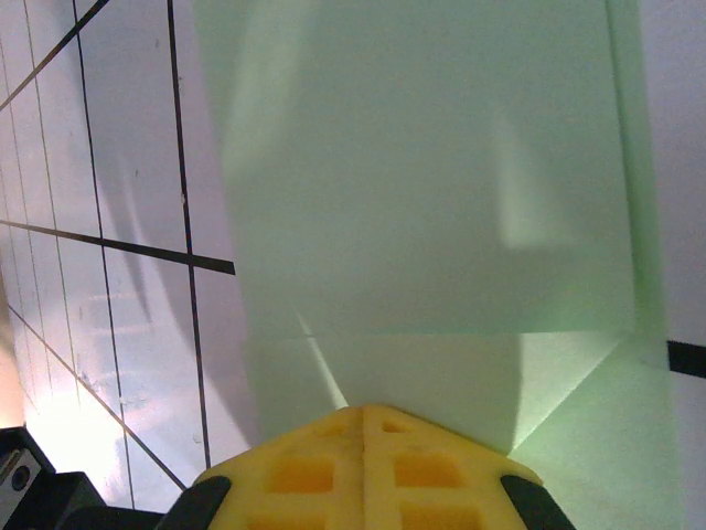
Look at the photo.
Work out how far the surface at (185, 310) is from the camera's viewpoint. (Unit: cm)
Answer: In camera coordinates, the surface at (185, 310) has a depth of 15.8 centimetres.
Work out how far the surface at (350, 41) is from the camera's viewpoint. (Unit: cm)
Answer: In camera coordinates, the surface at (350, 41) has a depth of 8.5 centimetres.
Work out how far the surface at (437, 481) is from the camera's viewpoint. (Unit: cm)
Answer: In camera coordinates, the surface at (437, 481) has a depth of 7.2 centimetres.
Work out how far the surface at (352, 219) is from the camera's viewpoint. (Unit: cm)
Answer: In camera coordinates, the surface at (352, 219) has a depth of 9.1 centimetres.
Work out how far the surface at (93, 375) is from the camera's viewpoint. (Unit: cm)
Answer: In camera coordinates, the surface at (93, 375) has a depth of 27.0 centimetres.
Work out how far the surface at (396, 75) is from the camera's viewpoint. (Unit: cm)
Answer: In camera coordinates, the surface at (396, 75) has a depth of 7.9 centimetres.
